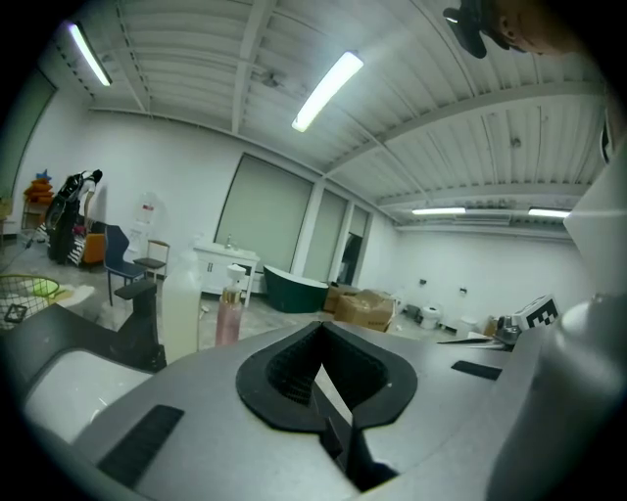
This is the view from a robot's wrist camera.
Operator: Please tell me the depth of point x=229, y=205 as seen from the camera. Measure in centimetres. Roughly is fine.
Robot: Approx. 239 centimetres
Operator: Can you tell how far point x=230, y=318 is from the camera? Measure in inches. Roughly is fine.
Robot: Approx. 9 inches
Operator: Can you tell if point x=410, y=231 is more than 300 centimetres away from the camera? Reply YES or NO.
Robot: YES
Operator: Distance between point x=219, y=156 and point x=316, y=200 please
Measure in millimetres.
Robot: Approx. 2099 millimetres
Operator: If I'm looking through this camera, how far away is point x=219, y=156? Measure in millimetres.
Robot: Approx. 2110 millimetres
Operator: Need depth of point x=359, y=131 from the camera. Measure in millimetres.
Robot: Approx. 1805 millimetres
